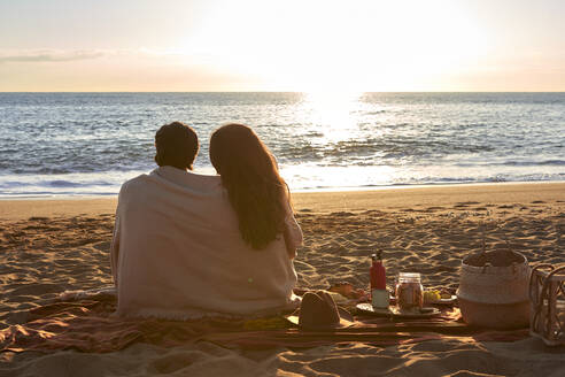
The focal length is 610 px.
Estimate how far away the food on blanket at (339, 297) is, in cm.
457.0
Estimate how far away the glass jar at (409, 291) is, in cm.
414.5
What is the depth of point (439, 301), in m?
4.406
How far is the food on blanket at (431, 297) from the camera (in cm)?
441.0
